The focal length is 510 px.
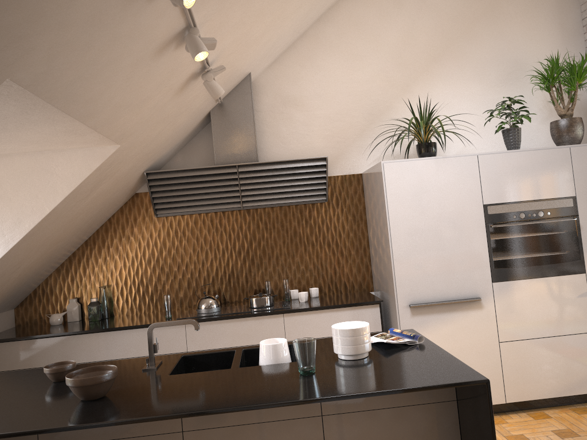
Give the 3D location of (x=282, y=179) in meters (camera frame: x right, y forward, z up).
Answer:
(-0.09, 4.37, 0.17)

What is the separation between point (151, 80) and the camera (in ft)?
9.43

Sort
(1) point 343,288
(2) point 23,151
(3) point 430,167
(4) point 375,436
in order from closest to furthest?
(4) point 375,436
(2) point 23,151
(3) point 430,167
(1) point 343,288

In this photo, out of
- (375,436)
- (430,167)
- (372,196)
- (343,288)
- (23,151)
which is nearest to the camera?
(375,436)

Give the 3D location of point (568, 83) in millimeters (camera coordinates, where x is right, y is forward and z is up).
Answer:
(2330, 4306, 976)

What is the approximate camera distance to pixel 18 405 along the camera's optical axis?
2129 mm

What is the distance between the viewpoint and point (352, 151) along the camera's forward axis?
467 cm

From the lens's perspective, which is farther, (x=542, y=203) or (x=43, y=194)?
(x=542, y=203)

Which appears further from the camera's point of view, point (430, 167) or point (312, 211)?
point (312, 211)

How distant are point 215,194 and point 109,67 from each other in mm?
2124

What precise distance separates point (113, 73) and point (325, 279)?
276 centimetres

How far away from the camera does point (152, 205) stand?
14.4 ft

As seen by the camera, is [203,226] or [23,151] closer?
[23,151]

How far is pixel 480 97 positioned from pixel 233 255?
107 inches

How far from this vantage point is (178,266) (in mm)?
4518

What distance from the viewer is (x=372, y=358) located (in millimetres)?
2353

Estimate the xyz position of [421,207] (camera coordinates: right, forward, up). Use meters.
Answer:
(0.98, 3.87, -0.07)

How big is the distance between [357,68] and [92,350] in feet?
10.8

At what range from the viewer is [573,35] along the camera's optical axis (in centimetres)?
486

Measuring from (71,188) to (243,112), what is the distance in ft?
5.25

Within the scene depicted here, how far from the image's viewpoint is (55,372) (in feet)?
7.90

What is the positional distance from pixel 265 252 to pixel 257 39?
6.03 feet

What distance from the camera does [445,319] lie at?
3824 mm
